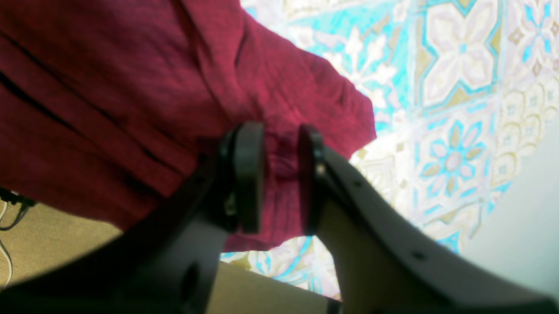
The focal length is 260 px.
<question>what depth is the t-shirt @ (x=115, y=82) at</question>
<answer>About 0.114 m</answer>
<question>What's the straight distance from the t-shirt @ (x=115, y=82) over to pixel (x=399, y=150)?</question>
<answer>About 0.190 m</answer>
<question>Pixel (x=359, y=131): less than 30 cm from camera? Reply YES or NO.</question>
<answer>YES</answer>
